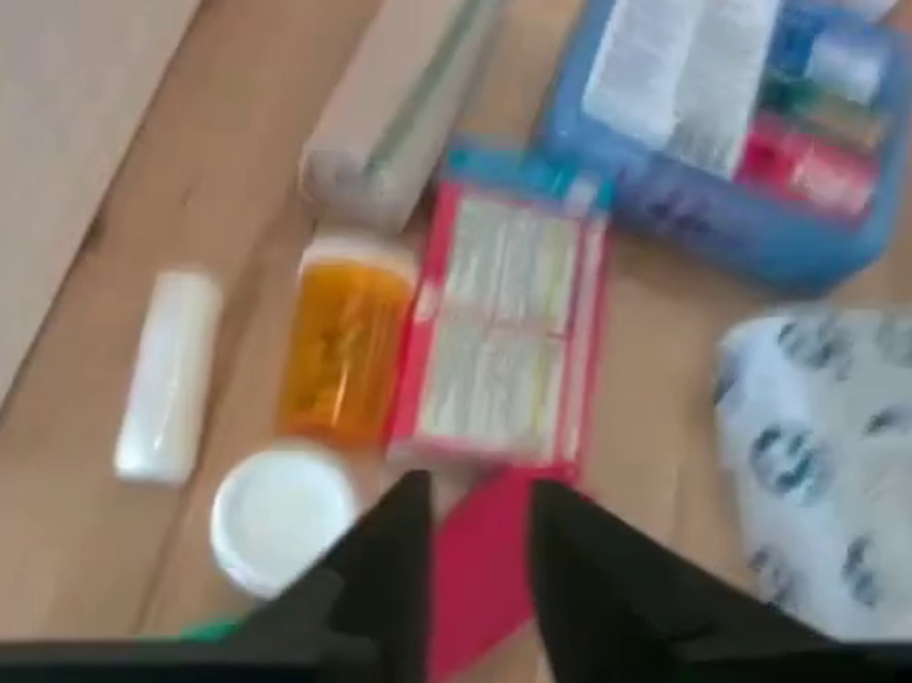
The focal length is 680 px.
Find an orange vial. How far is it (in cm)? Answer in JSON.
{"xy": [347, 337], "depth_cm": 26.1}
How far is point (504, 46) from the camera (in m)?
0.348
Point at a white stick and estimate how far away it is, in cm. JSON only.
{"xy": [168, 377], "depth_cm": 25.3}
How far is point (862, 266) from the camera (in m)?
0.294
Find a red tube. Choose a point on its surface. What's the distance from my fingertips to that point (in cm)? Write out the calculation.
Where the fingertips would meet: pixel (481, 501), depth ≈ 11.0 cm
Red tube: pixel (476, 596), depth ≈ 23.2 cm
Ahead = object depth - fingertip depth = 23.2 - 11.0 = 12.2 cm
Right of the fingertips ≈ 1.0 cm
Down from the fingertips ≈ 5.4 cm
Total distance = sqrt(ahead^2 + right^2 + down^2) = sqrt(12.2^2 + 1.0^2 + 5.4^2) = 13.4 cm
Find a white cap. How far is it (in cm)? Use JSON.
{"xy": [282, 519], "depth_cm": 20.4}
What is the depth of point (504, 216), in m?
0.287
